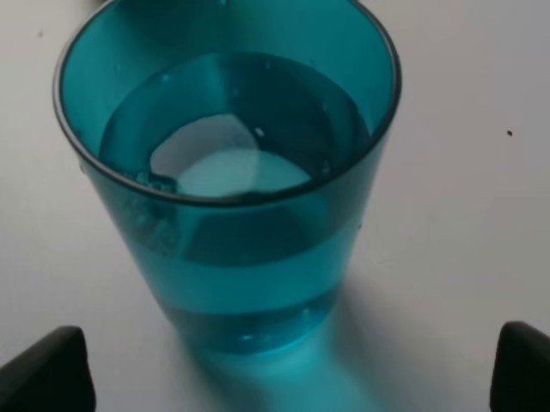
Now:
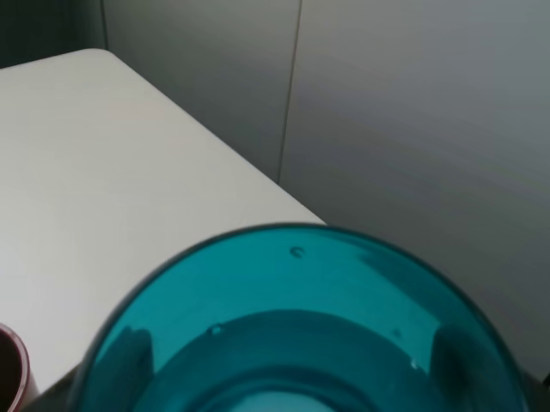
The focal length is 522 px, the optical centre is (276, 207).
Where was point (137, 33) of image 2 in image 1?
out of view
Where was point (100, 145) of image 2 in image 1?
out of view
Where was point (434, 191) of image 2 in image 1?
out of view
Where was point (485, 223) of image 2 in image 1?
out of view
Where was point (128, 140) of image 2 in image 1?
out of view
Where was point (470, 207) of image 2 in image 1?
out of view
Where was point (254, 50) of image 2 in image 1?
out of view
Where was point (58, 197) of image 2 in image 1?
out of view
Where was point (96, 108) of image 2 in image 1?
out of view
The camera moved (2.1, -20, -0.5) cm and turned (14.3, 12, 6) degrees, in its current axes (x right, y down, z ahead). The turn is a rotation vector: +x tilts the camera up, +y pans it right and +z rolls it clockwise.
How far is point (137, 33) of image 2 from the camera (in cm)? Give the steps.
In image 1: out of view, so can't triangulate
Estimated depth ≈ 76.8 cm
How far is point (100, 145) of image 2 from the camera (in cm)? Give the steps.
In image 1: out of view, so can't triangulate
Estimated depth ≈ 51.2 cm
